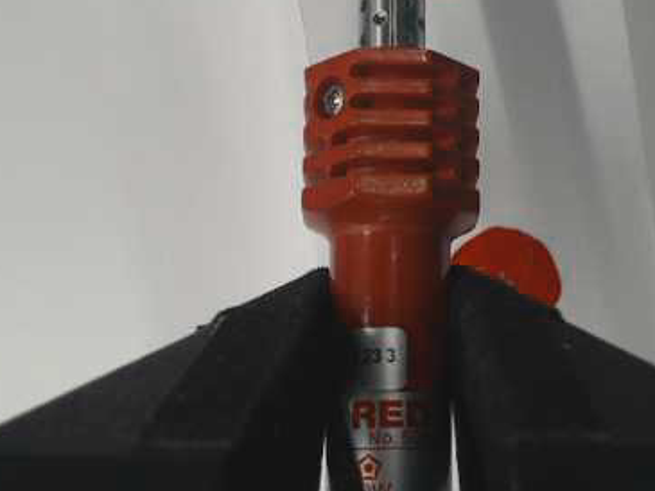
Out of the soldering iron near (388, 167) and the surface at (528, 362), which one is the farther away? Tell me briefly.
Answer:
The soldering iron near (388, 167) lies farther out.
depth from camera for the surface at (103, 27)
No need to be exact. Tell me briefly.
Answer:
Roughly 23 centimeters from the viewpoint.
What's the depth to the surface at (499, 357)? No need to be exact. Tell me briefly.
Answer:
It's 11 centimeters away.
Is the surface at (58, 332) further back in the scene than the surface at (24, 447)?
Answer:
Yep.
